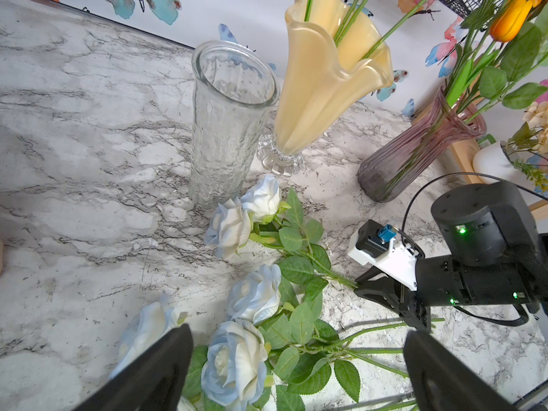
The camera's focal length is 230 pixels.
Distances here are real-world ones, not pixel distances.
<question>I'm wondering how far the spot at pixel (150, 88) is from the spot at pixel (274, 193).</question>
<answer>29.5 cm</answer>
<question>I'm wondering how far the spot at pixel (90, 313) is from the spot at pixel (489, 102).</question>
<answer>58.6 cm</answer>
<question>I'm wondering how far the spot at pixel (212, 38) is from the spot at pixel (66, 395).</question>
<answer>55.8 cm</answer>
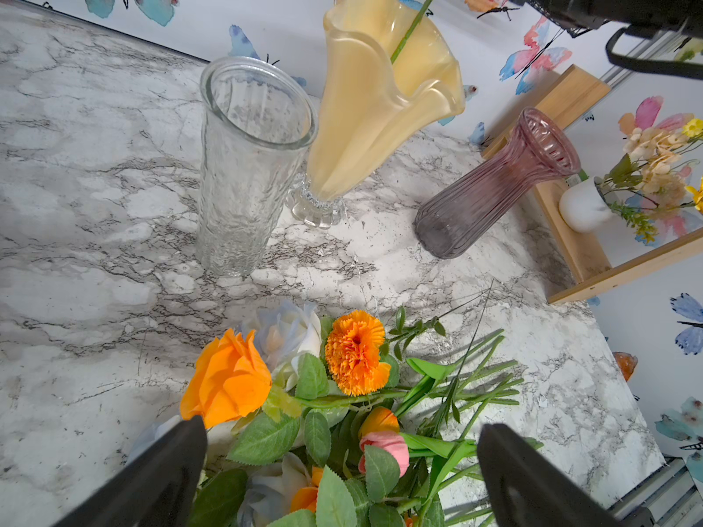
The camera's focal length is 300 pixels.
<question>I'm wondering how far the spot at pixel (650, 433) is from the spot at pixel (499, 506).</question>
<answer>82.9 cm</answer>
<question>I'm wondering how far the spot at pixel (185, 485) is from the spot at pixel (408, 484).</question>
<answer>24.8 cm</answer>
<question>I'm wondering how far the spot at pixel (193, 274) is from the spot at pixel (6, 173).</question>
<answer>19.2 cm</answer>
